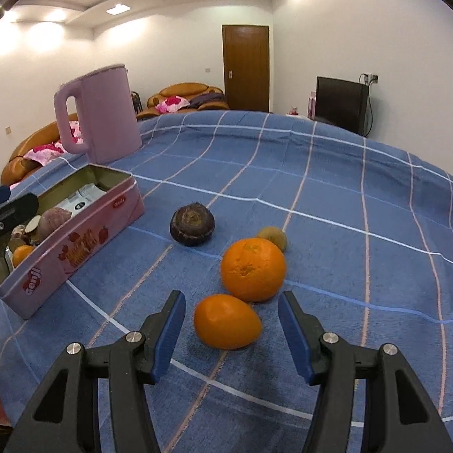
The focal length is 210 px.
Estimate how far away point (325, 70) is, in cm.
152.8
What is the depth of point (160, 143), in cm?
41.1
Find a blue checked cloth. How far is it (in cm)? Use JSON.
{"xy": [376, 221], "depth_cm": 21.2}
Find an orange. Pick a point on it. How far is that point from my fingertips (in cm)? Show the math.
Where the fingertips would meet: pixel (232, 298), depth: about 12.9 cm
Orange: pixel (254, 265), depth: about 13.4 cm
Forward = object depth - fingertip depth = 13.4 - 12.9 = 0.5 cm
Right of the fingertips: about 1.4 cm
Down from the fingertips: about -2.1 cm
Total distance = sqrt(forward^2 + right^2 + down^2) = sqrt(0.5^2 + 1.4^2 + (-2.1)^2) = 2.6 cm
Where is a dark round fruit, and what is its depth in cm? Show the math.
Pixel: (192, 224)
Edges: (182, 244), (202, 205)
Apparent size = sqrt((202 - 182)^2 + (244 - 205)^2) = 44 px
Physical size: about 4.1 cm
Depth = focal length * physical size / apparent size = 210 * 4.1 / 44 = 19.6 cm
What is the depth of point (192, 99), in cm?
288.3
